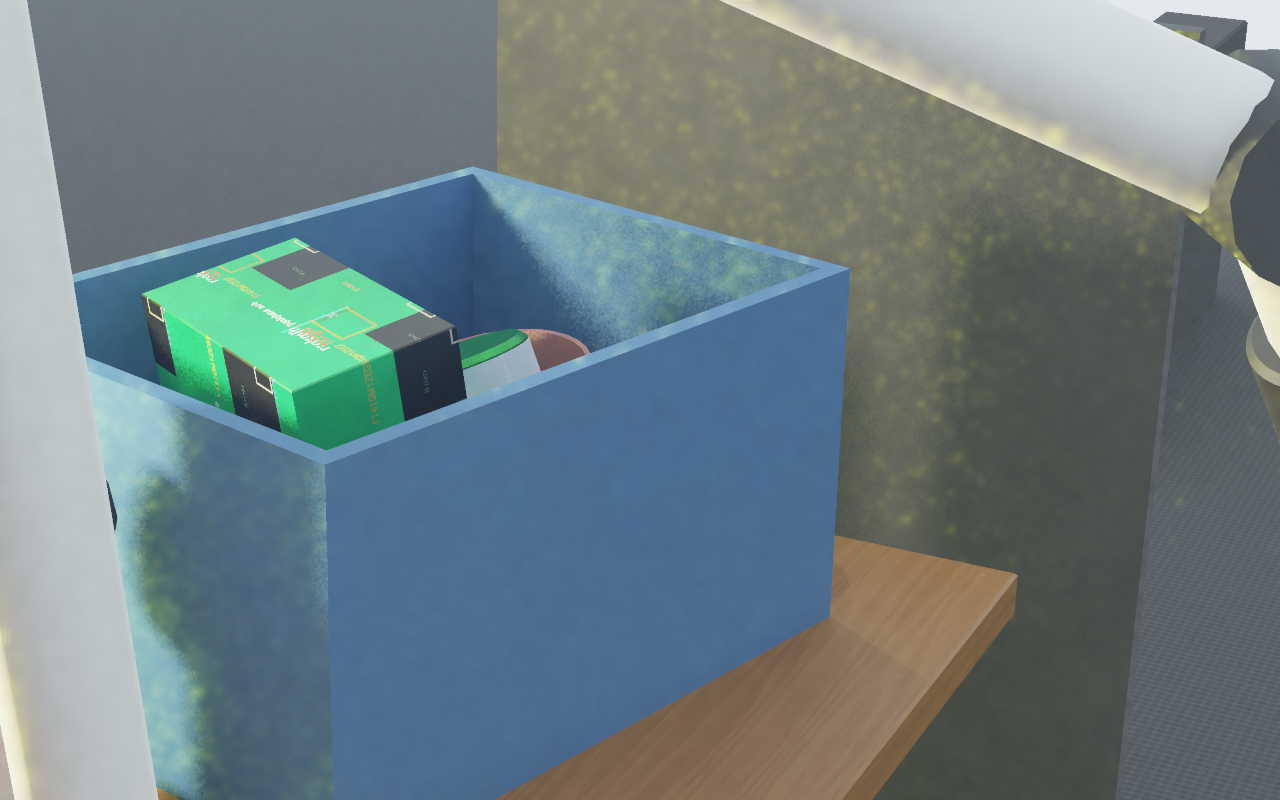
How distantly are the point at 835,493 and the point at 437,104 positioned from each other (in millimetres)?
3988

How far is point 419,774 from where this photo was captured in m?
1.167

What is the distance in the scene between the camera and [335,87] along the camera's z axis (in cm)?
540.2

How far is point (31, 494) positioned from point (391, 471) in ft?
0.933

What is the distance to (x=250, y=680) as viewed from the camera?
3.747ft

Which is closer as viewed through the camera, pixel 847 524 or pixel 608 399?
pixel 608 399

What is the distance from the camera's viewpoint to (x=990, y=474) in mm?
1827

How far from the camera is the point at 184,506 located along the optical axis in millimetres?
1140

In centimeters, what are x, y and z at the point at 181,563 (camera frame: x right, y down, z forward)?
(-22.4, 8.0, 115.5)

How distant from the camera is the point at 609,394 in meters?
1.206

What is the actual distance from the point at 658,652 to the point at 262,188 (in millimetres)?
3455

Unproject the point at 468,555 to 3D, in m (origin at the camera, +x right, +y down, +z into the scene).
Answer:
(-0.083, 0.076, 1.153)

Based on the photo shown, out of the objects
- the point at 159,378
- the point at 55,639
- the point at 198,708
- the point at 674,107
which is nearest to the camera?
the point at 55,639

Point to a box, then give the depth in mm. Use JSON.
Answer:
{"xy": [302, 346], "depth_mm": 1210}

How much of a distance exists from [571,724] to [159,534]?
0.800 feet

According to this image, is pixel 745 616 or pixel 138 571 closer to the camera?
pixel 138 571

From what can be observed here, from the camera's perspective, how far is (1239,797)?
100.24 inches

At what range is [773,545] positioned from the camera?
4.456 feet
